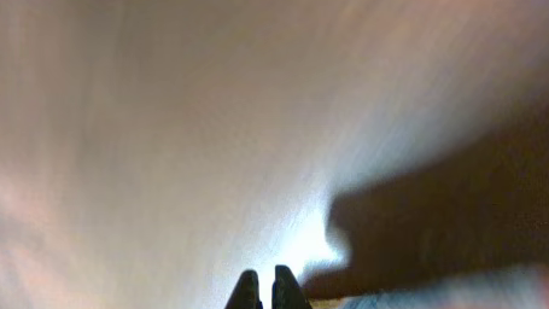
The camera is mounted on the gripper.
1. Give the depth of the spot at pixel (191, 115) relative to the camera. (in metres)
About 0.129 m
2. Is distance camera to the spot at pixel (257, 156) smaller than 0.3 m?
Yes
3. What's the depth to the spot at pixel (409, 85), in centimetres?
About 9.2 cm
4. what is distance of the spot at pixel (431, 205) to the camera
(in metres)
About 0.094 m
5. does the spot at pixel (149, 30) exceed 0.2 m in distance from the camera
No
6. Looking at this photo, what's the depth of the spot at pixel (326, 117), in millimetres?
About 104 mm
